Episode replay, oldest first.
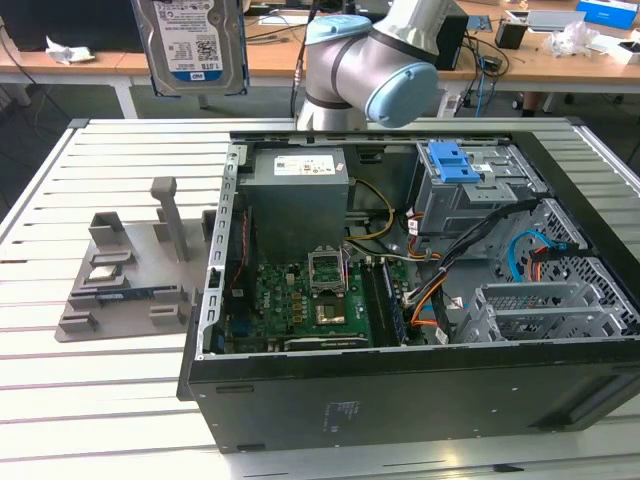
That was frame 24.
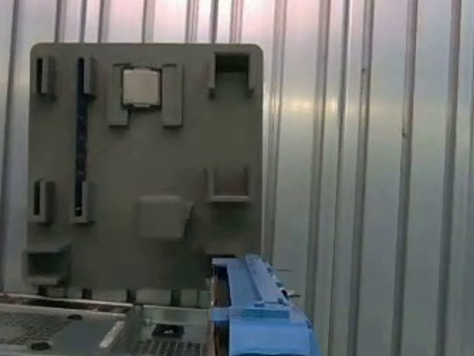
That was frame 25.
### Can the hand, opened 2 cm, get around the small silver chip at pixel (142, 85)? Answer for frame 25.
no

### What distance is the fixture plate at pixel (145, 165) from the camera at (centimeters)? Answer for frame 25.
50 cm

